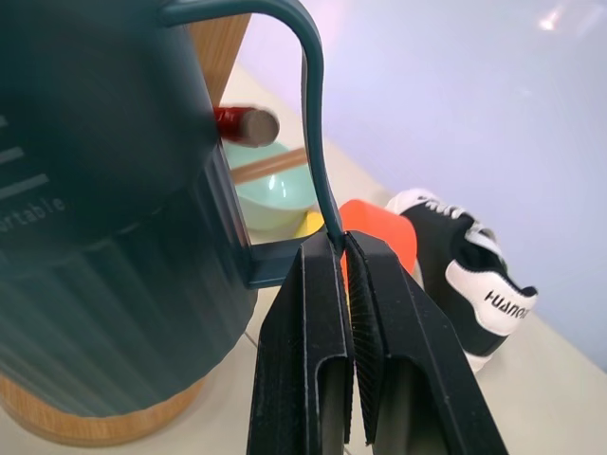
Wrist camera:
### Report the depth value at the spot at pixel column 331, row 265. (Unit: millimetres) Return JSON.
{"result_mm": 75}

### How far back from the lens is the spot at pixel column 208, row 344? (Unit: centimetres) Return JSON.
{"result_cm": 11.1}

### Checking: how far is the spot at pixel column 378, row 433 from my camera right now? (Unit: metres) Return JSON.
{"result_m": 0.067}

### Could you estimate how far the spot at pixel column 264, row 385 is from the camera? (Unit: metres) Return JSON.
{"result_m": 0.057}

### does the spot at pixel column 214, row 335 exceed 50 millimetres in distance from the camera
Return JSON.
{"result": true}

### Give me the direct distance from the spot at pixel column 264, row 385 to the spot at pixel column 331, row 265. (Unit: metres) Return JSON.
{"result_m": 0.028}

